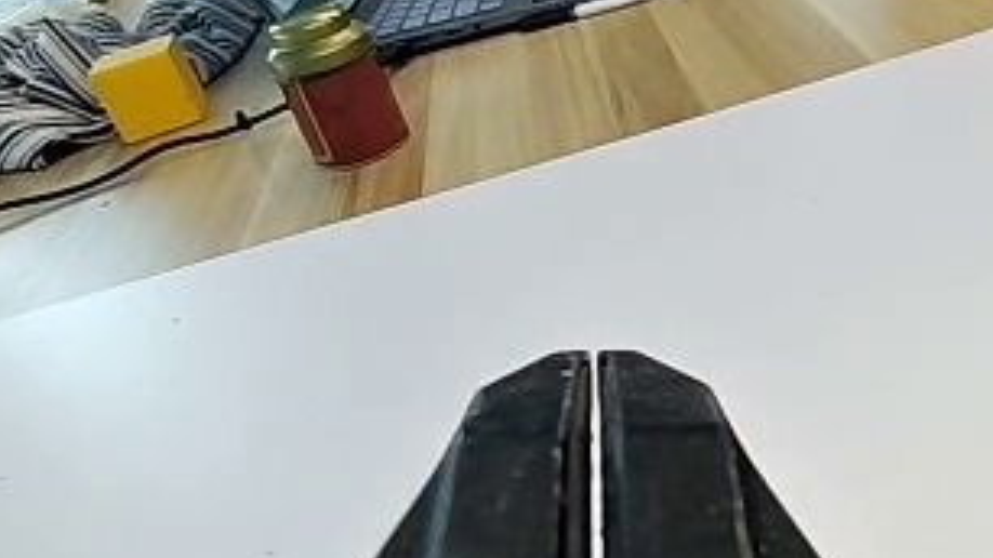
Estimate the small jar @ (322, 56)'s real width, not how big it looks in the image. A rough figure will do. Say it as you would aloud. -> Five centimetres
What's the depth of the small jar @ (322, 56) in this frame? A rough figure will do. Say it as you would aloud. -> Forty-eight centimetres
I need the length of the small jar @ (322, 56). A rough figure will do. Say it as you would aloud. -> Eight centimetres
